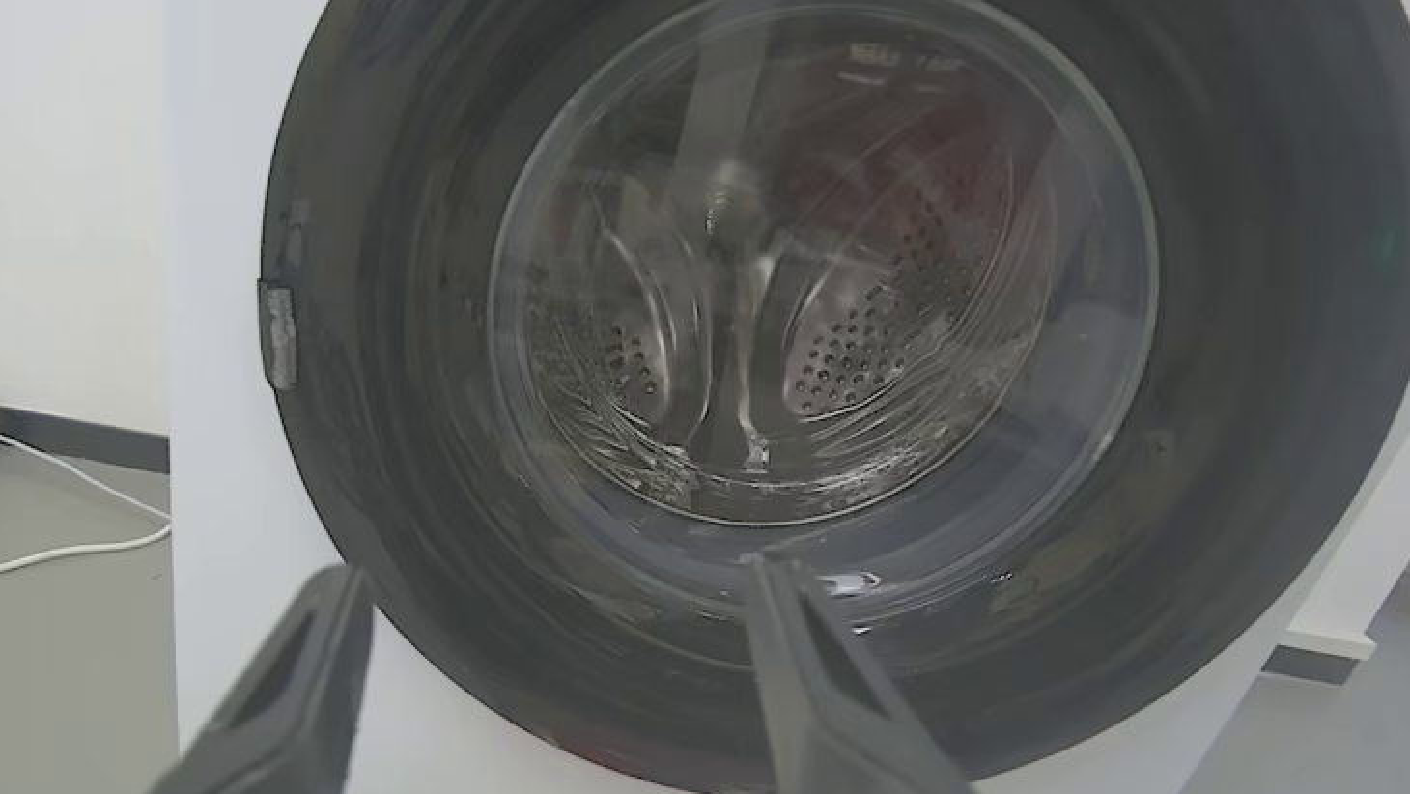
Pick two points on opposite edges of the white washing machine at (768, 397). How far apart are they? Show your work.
Real size ~ 56.5 cm
Opposite edges: (174, 397), (1405, 397)
Apparent size = 1405 - 174 = 1231 px
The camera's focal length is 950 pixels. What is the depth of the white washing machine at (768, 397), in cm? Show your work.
Distance = focal length * real size / apparent size = 950 * 56.5 / 1231 = 43.6 cm
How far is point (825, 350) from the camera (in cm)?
49.6
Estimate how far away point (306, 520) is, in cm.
51.3
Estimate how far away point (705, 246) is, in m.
0.467
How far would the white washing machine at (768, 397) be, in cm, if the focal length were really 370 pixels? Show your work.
Distance = focal length * real size / apparent size = 370 * 56.5 / 1231 = 17.0 cm
